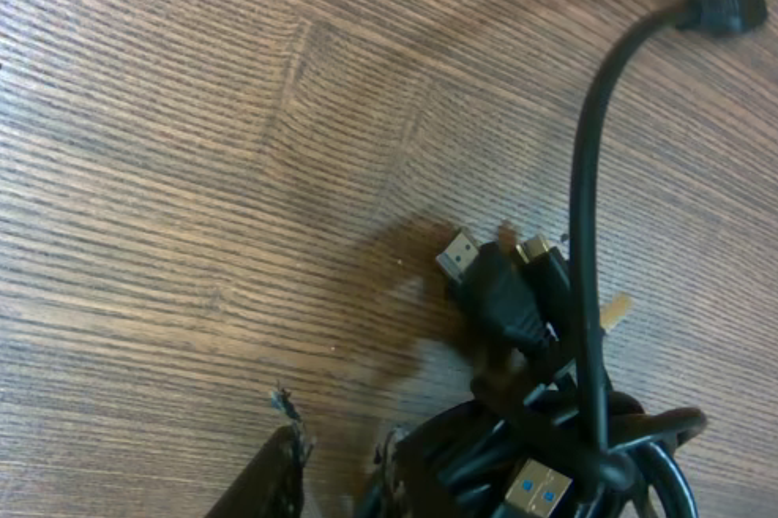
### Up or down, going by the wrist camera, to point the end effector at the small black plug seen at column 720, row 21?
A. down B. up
B. up

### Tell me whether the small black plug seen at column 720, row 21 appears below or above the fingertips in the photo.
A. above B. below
A. above

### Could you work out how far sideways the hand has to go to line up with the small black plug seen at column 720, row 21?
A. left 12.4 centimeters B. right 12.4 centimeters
B. right 12.4 centimeters

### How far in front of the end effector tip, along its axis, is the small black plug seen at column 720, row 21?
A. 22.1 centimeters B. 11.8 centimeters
B. 11.8 centimeters

